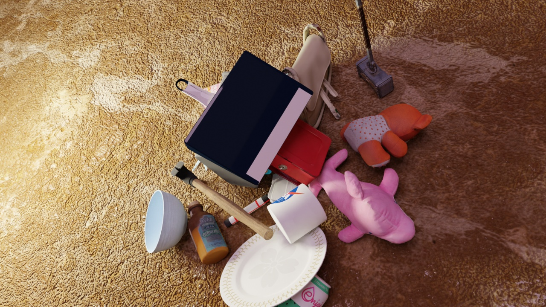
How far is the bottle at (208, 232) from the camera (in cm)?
93.4
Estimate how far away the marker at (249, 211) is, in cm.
94.1
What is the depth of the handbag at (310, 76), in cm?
95.2
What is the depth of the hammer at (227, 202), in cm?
91.7
